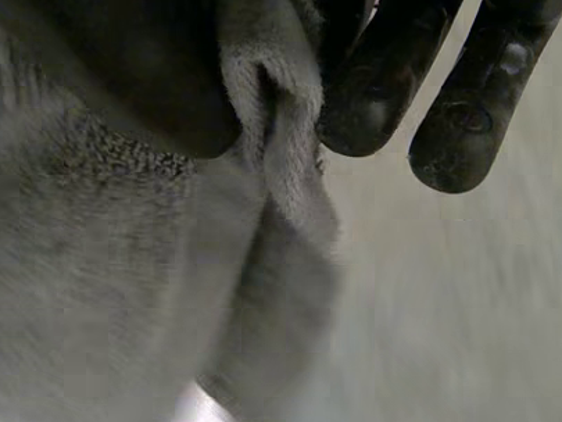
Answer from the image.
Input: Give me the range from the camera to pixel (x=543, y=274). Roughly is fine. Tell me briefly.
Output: Around 584 mm.
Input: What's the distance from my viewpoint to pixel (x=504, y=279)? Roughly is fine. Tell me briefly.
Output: Close to 594 mm.
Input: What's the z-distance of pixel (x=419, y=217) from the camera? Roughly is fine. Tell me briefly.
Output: Its depth is about 595 mm.
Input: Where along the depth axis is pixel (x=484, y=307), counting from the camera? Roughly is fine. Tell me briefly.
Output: 608 mm.
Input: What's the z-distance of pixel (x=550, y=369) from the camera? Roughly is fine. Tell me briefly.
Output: Maybe 614 mm.
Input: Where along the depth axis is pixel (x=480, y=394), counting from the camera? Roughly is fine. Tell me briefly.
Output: Close to 638 mm.
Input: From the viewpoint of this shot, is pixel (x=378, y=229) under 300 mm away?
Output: no
